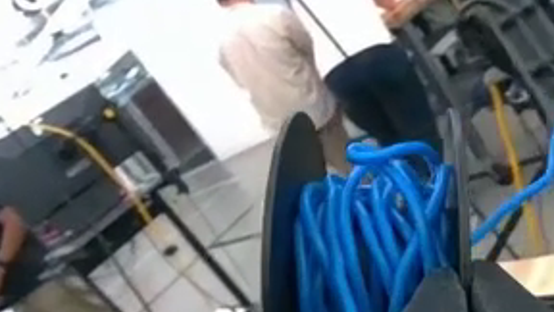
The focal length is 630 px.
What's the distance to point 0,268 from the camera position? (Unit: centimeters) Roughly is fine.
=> 286 cm
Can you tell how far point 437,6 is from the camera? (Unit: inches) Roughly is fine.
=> 120 in
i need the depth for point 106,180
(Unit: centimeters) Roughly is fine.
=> 301 cm
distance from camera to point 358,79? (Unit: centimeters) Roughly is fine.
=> 260 cm
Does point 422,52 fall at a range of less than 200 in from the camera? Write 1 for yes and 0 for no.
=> 1
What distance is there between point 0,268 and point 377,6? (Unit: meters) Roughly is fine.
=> 1.94 m
